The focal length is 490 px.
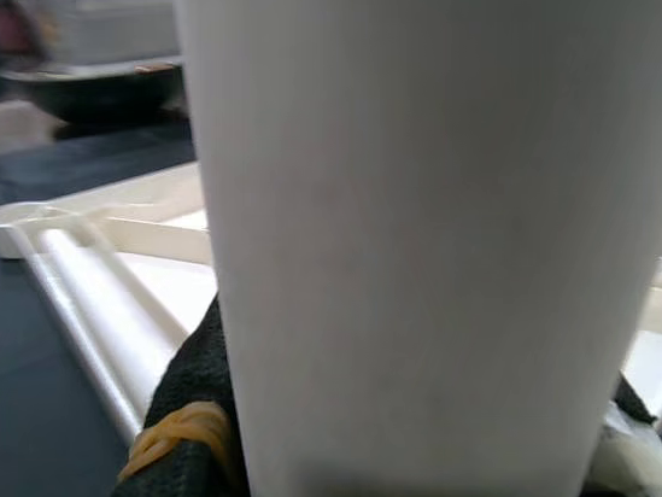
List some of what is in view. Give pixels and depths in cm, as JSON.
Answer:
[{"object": "white leg", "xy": [423, 222], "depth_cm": 4.9}]

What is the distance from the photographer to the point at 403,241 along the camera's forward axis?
5.0cm

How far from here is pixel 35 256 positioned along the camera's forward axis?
38.5 cm

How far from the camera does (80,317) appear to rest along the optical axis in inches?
12.50

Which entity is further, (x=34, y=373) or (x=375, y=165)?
(x=34, y=373)

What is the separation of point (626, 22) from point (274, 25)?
0.032 meters

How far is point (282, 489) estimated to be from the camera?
65 millimetres

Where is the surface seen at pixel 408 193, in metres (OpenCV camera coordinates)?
(0.008, -0.005, 0.048)

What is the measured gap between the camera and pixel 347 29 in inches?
1.74

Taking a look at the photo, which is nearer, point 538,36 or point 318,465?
point 538,36

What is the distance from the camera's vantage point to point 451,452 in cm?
6.0

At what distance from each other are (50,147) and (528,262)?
32.70 inches

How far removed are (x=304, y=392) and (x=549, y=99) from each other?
0.043m

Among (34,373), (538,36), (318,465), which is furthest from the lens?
(34,373)

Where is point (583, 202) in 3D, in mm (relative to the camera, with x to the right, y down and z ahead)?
(25, -5, 48)

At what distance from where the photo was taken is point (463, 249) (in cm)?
5.0

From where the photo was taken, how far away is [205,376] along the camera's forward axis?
0.225ft

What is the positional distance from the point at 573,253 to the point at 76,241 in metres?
0.422
